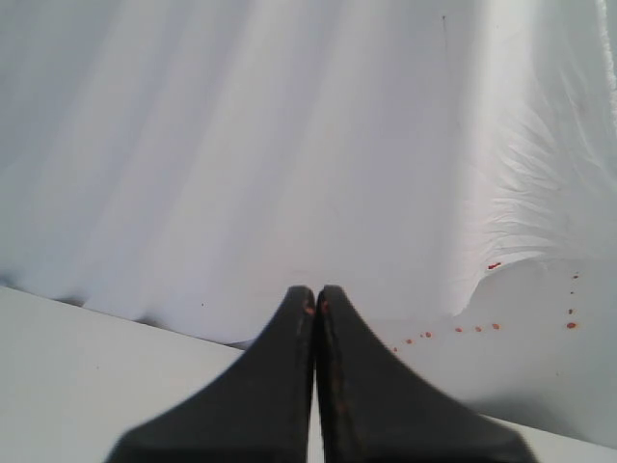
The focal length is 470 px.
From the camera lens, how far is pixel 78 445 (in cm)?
58.9

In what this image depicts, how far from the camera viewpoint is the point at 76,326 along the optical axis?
871 mm

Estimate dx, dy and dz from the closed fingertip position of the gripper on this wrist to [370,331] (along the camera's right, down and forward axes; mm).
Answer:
(11, -10, -27)

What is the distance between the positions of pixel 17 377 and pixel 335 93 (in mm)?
639

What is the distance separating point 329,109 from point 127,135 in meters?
0.329

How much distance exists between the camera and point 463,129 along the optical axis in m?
0.481

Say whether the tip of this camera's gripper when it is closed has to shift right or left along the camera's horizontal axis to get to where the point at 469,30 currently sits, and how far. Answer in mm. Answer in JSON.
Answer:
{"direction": "right", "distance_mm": 154}

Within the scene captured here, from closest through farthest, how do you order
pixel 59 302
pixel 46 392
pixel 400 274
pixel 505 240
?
pixel 505 240
pixel 400 274
pixel 46 392
pixel 59 302

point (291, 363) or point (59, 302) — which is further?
point (59, 302)

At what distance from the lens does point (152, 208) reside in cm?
74.0

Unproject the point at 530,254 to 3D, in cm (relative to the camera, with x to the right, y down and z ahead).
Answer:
(24.5, 4.6, 52.4)

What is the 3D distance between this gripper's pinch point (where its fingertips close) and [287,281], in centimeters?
56.0

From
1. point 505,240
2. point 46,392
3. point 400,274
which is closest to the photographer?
point 505,240

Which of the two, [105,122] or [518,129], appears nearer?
[518,129]

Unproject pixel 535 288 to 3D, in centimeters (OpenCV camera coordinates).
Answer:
(26.1, 8.8, 54.7)

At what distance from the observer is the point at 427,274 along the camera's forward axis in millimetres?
535

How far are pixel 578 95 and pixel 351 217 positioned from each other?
271 mm

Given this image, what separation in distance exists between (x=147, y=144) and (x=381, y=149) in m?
0.356

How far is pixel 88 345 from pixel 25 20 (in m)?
0.518

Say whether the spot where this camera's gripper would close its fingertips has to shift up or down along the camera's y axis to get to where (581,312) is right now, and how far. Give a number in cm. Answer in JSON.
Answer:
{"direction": "down", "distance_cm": 7.8}

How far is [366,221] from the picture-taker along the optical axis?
0.582 m

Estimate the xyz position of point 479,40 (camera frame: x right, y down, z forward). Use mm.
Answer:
(165, -165, 458)

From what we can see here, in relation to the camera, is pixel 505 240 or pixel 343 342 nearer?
pixel 343 342

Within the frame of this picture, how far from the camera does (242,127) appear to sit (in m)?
0.615

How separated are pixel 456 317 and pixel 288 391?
0.571 meters

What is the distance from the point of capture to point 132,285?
83.1 cm

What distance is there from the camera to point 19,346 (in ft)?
2.662
